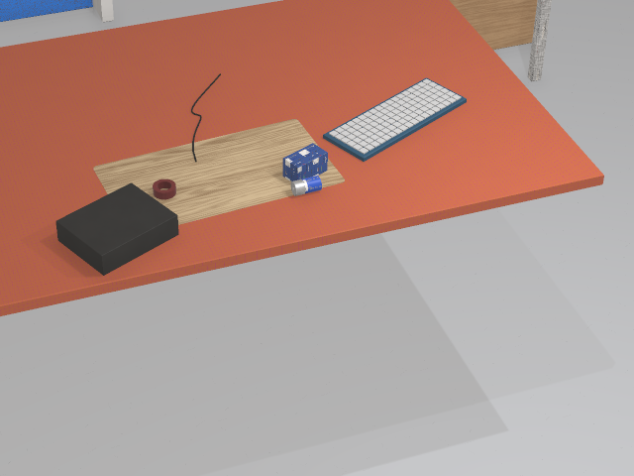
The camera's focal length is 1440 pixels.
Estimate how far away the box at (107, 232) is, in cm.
302.5
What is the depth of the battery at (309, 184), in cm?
316.8
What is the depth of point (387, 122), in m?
3.372
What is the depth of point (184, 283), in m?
4.372
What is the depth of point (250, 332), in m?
4.204
